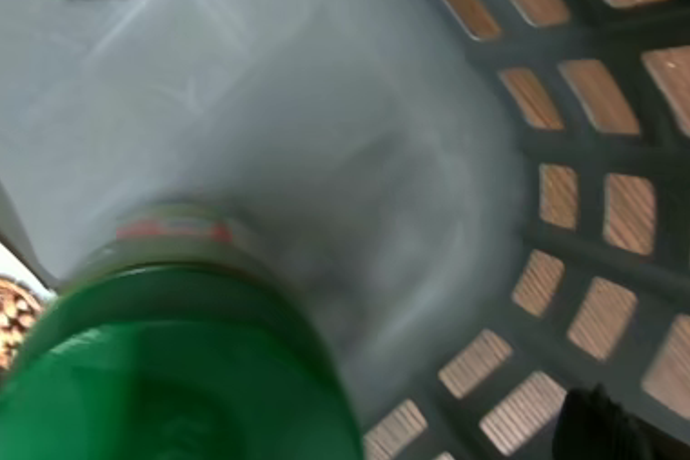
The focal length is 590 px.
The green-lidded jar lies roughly 1 inch from the fingertips.
